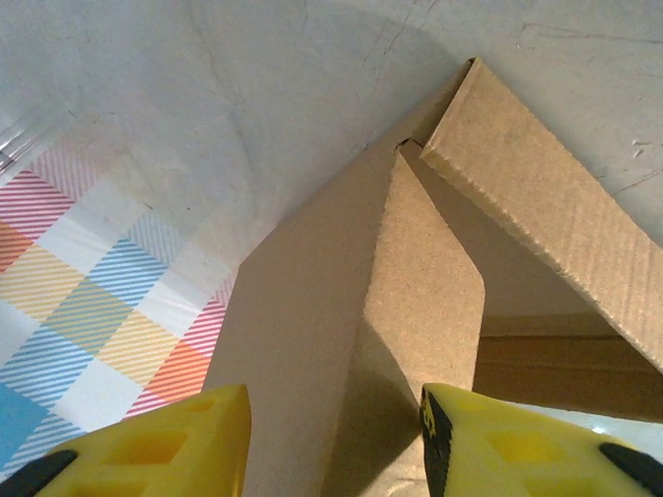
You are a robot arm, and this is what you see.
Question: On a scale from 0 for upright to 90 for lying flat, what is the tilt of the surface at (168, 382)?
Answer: 0 degrees.

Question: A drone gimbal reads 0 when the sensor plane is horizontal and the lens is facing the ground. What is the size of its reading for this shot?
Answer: 65 degrees.

